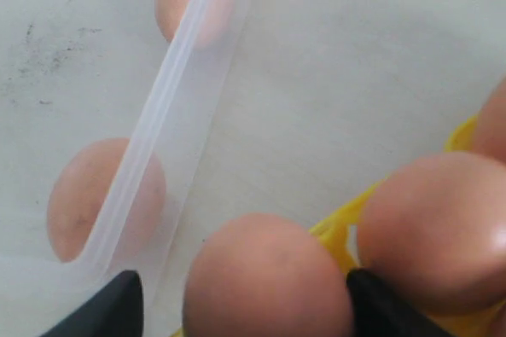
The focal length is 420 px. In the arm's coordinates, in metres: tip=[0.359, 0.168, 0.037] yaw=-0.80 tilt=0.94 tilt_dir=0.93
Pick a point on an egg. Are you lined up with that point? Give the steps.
Egg: pixel (265, 308)
Spot straight below the gripper: (245, 297)
Offset right in the picture ≈ 0.010 m
Offset up in the picture ≈ -0.011 m
Picture right, in the arm's axes = (cos(yaw), sin(yaw)) = (cos(-0.80), sin(-0.80)) = (0.697, -0.717)
Picture up, in the arm's axes = (-sin(yaw), cos(yaw)) = (0.717, 0.697)
Move = offset right * picture right + offset up * picture up = 0.010 * (0.697, -0.717) + (-0.011) * (0.717, 0.697) = (-0.001, -0.015) m
Target = tip + move = (0.359, 0.168) + (-0.001, -0.015) = (0.358, 0.153) m
Distance to move = sqrt((-0.001)^2 + (-0.015)^2) = 0.015 m
Lined up (within 0.02 m)? 0.015 < 0.02, so yes
